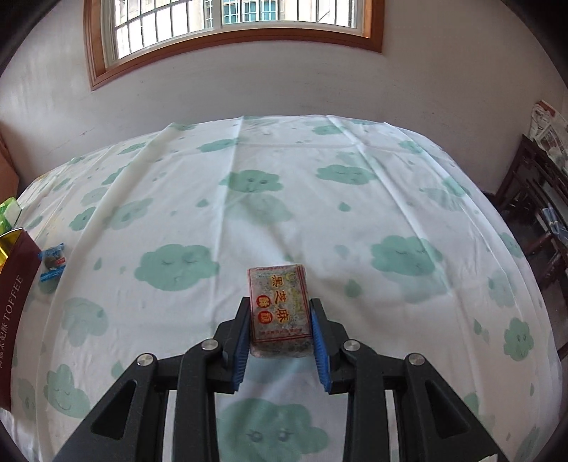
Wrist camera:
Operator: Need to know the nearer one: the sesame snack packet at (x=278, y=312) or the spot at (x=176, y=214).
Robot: The sesame snack packet at (x=278, y=312).
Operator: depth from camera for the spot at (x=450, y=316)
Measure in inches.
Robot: 4.8 inches.
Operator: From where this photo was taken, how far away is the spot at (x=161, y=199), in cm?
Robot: 21.0 centimeters.
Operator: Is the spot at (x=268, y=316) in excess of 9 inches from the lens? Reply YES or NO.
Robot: NO.
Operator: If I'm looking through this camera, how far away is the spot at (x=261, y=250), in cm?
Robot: 16.4 centimeters.
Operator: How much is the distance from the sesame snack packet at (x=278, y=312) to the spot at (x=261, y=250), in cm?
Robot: 6.7 centimeters.
